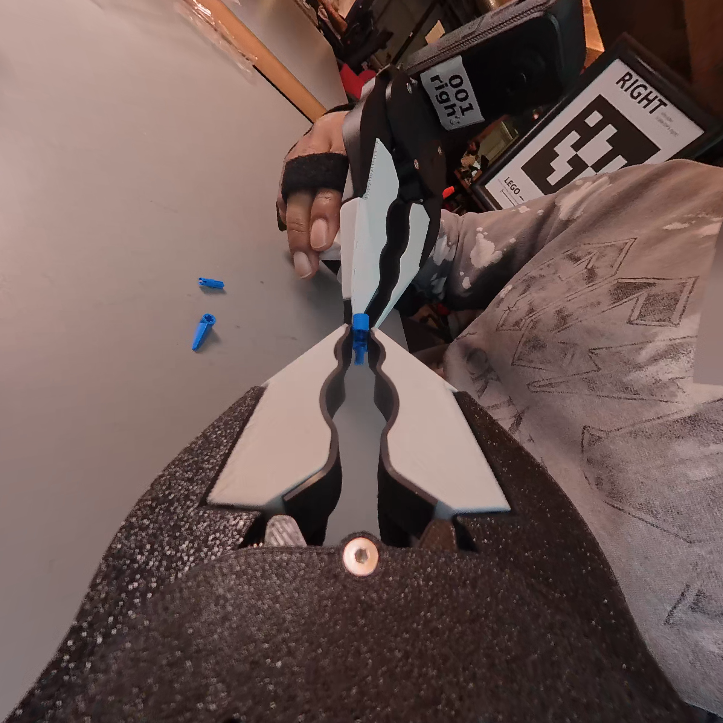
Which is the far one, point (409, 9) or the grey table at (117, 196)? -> Point (409, 9).
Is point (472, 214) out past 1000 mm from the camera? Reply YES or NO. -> NO.
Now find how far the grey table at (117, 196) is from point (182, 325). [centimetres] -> 9.5 cm.
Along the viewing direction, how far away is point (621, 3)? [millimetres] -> 2824 mm.
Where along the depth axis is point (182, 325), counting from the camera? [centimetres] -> 16.9 cm.
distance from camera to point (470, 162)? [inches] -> 182.4 in.
